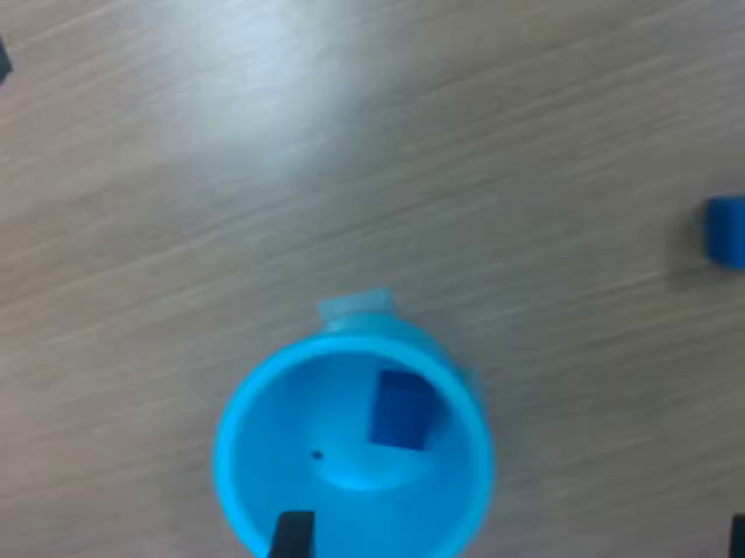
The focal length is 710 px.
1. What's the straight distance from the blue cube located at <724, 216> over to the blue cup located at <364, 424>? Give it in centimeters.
17.3
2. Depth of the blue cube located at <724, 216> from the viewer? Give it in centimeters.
28.1
